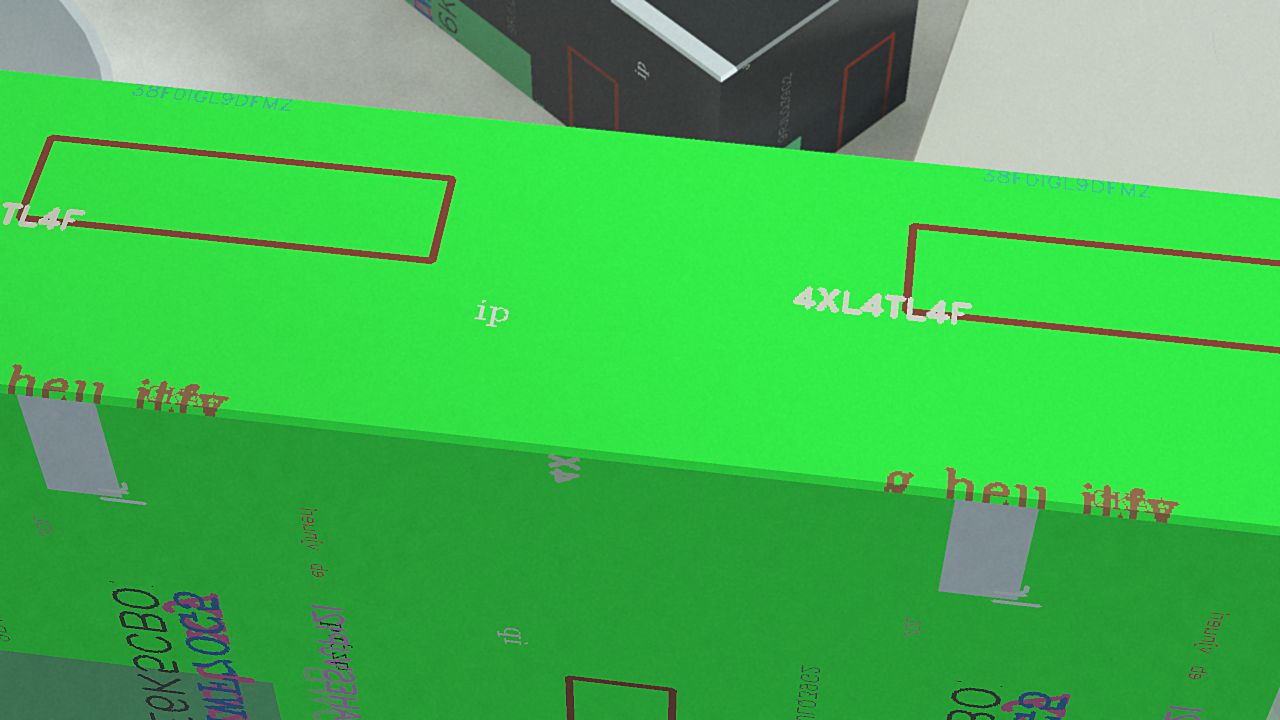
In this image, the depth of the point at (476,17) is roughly 700 mm.
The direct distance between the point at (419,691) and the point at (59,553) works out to 55 mm.
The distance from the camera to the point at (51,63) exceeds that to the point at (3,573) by 331 mm.
